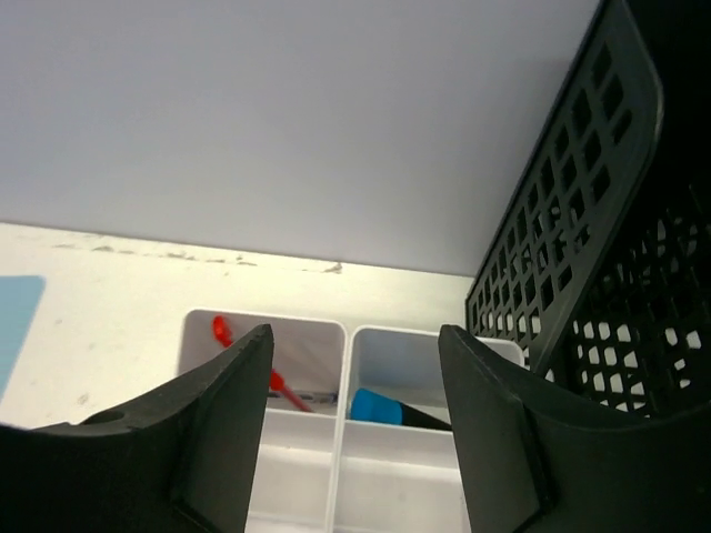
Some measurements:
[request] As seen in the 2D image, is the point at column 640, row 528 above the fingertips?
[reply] No.
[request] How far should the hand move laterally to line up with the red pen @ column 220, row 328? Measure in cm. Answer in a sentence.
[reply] The side-to-side move that centers the gripper on the red pen @ column 220, row 328 is 8cm left.
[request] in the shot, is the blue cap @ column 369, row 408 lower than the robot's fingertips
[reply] Yes.
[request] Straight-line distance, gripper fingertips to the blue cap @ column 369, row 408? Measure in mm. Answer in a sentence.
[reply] From the end effector fingertips to the blue cap @ column 369, row 408 it is 140mm.
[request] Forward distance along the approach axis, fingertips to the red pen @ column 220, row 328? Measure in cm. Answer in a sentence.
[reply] Depth-wise, along the approach, the red pen @ column 220, row 328 lies in front of the fingers by 6cm.
